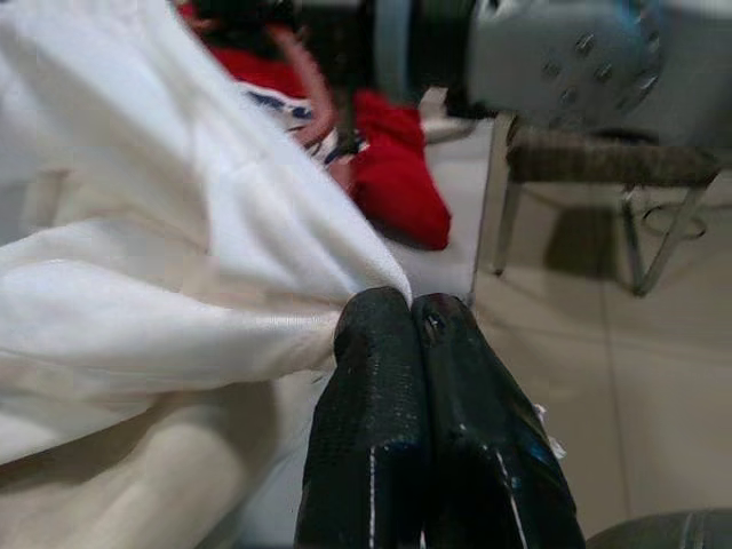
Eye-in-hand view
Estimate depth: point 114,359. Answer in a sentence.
Point 114,359 is at a depth of 11.5 centimetres.
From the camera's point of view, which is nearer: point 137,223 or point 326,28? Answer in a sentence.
Measured from the camera, the closer of point 137,223 and point 326,28 is point 137,223.
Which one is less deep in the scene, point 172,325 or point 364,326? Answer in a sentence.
Weighing point 172,325 against point 364,326 for camera distance, the nearer is point 364,326.
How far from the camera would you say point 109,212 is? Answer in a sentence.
The distance from the camera to point 109,212 is 14.7 centimetres.
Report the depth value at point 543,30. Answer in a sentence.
The camera sees point 543,30 at a depth of 15.2 centimetres.
